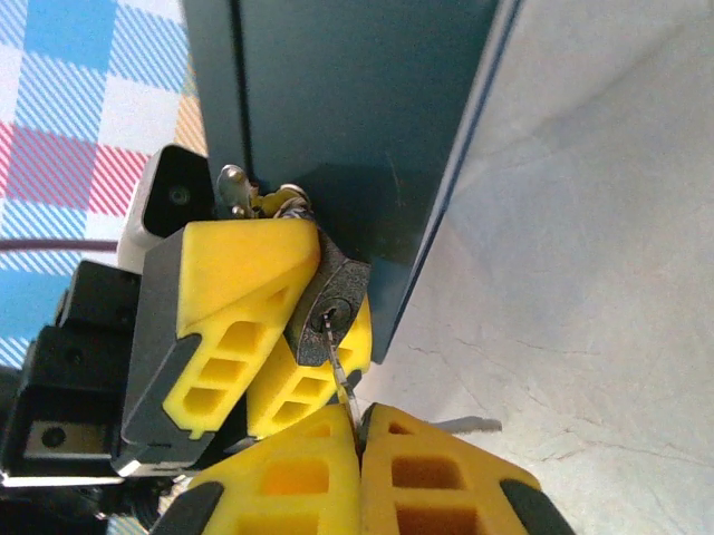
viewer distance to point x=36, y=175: 53.4 centimeters
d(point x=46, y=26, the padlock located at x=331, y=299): 61.7 centimeters
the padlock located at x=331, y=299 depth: 10.8 centimeters
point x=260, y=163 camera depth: 12.8 centimeters
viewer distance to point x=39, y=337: 13.1 centimeters
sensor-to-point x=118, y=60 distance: 55.0 centimeters
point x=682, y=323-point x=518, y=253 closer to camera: point x=682, y=323
